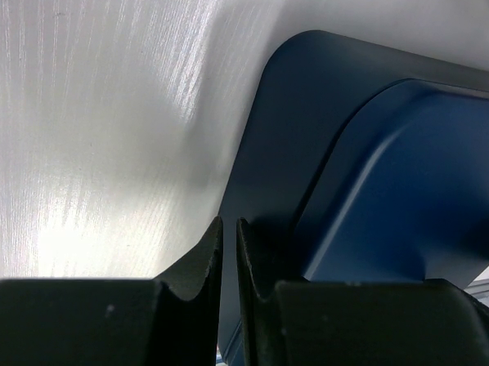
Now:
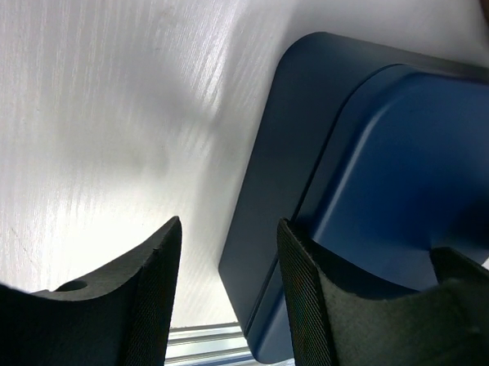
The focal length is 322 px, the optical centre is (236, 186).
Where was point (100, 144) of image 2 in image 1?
[3, 145]
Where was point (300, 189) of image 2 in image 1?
moved
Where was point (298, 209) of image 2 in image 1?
moved
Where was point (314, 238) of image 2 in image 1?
on the gripper
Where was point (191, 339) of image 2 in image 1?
hidden
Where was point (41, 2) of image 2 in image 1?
out of view
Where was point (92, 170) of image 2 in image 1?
[0, 178]
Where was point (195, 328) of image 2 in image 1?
hidden
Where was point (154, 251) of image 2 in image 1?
on the gripper
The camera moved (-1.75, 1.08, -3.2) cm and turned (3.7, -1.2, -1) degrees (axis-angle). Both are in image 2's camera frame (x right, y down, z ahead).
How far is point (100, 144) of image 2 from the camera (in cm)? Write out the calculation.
In image 1: (3, 145)
Lens distortion: small
Without the rotation = (3, 145) rotated by (-3.7, 1.2, 1) degrees = (15, 163)
Shift in x = 15 − 100 = -85 px
Pixels from centre = 15 − 236 = -221 px
Depth = (focal length × move right − pixels from centre × move ahead) / shift = (322 × (-1.75) − (-221) × (-3.2)) / (-85) = (-563.5 − 707.2) / (-85) = -1270.7 / (-85) = 14.9 cm
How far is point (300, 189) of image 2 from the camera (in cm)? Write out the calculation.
In image 1: it moved, so can't triangulate
Estimated depth ≈ 14.2 cm
